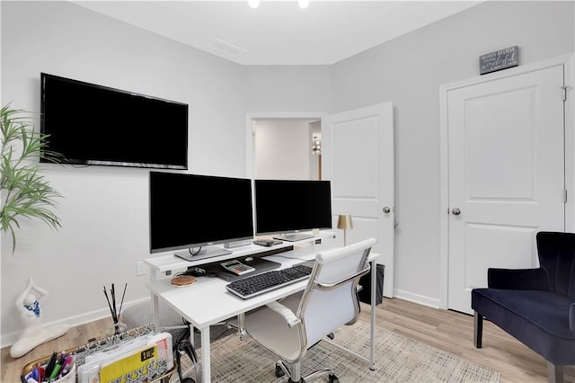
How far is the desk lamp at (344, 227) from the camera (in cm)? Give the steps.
Endpoints: (344, 214), (344, 246)
Physical size ≈ 29.4 cm
Size in the image = 246 − 214 = 32 px
Focal length ≈ 270 px
Distance from the camera = focal length × physical size / size in the image = 270 × 29.4 / 32 = 248.1 cm
